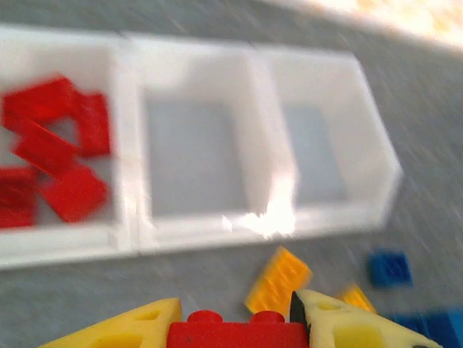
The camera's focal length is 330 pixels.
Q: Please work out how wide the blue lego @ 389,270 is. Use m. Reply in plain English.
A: The blue lego @ 389,270 has a width of 0.040m.
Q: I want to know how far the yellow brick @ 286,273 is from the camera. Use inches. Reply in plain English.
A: From the lens, the yellow brick @ 286,273 is about 11.6in away.
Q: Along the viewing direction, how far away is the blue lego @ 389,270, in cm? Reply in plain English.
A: Along the camera's viewing axis, the blue lego @ 389,270 is 32.6cm out.
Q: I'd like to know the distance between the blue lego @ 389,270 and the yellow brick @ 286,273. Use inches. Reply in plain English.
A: Measured point to point, the blue lego @ 389,270 and the yellow brick @ 286,273 are 4.4in apart.
